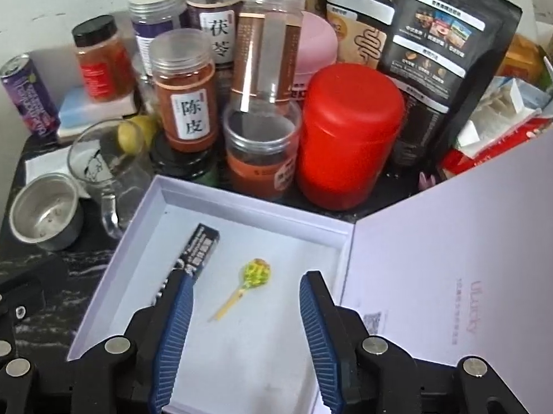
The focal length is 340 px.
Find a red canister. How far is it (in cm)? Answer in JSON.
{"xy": [354, 111], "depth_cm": 29.6}
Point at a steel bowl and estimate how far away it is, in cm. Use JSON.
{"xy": [47, 214], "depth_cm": 40.8}
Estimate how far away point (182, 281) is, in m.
0.10
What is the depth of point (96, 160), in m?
0.38
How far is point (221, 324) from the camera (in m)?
0.33
